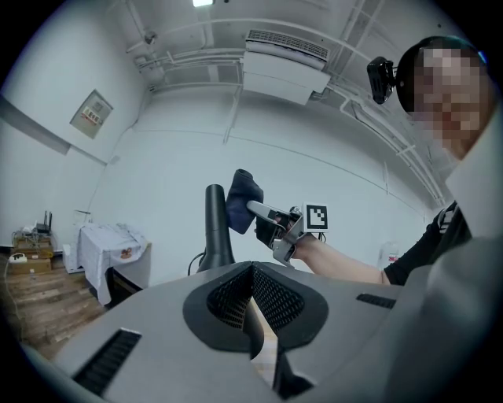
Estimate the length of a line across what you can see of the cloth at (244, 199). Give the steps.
True span ≈ 13.8 cm
Edge pixels: (234, 230), (252, 175)
Span in pixels = √((252 − 234)² + (230 − 175)²) = 58 px
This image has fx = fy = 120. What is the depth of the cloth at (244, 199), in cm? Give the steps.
Depth = focal length × true span / span in pixels = 120 × 13.8 / 58 = 28.6 cm
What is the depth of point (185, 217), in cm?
114.6
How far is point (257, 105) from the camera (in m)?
1.453
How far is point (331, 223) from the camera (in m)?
1.192
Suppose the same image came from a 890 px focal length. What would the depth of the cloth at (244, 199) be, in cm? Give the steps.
Depth = focal length × true span / span in pixels = 890 × 13.8 / 58 = 211.8 cm
